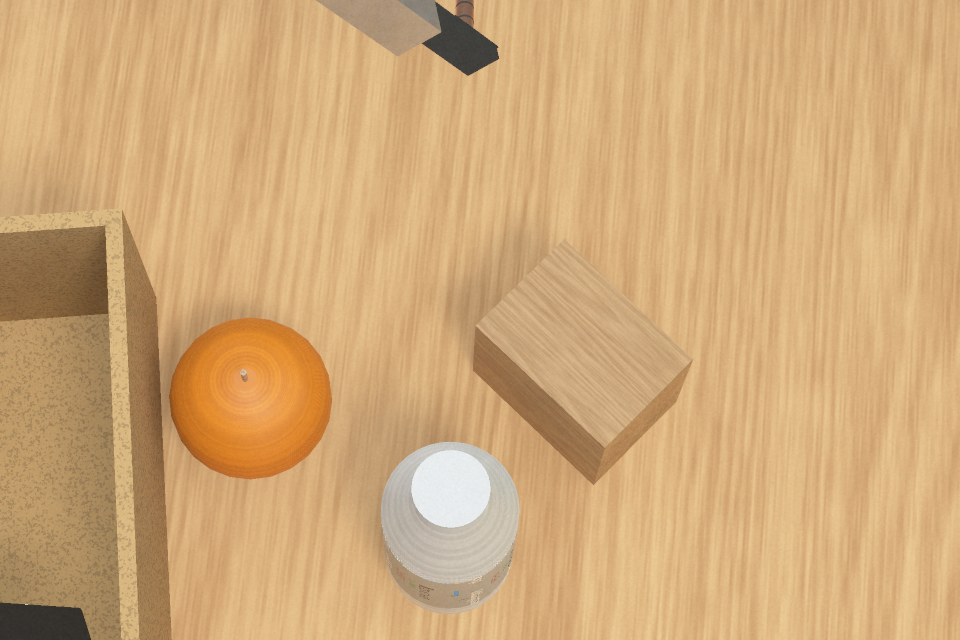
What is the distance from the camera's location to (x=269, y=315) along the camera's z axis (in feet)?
3.38

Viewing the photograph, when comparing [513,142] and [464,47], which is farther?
[513,142]

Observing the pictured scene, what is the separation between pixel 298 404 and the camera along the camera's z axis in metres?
0.96

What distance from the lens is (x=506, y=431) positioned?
101.8cm

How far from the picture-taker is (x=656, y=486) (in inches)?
39.86

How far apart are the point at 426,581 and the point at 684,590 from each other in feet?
0.43

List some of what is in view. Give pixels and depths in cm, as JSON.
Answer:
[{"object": "bottle", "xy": [449, 526], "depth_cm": 87.9}]

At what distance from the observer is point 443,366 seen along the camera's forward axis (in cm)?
102.6

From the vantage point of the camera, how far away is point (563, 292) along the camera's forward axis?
96.3 cm

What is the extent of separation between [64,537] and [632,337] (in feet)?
0.85

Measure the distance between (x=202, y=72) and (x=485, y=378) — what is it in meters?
0.20

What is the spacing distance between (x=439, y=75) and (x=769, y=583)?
10.80 inches

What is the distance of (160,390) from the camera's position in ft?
3.35

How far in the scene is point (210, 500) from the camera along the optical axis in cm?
100.7

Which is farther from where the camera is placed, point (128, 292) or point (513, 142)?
point (513, 142)

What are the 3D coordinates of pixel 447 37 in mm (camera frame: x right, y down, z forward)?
(-11, -95, 782)

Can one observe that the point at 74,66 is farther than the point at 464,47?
Yes

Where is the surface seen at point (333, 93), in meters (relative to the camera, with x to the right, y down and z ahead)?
(-0.067, -0.103, 1.062)
